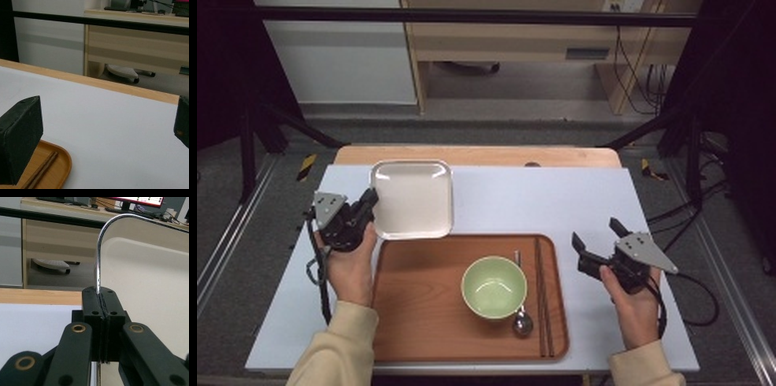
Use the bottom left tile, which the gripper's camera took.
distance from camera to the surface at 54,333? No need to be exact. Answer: about 0.31 m
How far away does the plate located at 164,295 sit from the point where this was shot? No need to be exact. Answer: about 0.20 m
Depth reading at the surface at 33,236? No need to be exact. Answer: about 1.23 m
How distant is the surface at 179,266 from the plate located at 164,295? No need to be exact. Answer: about 0.05 m
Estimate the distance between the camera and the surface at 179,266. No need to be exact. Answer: about 0.22 m
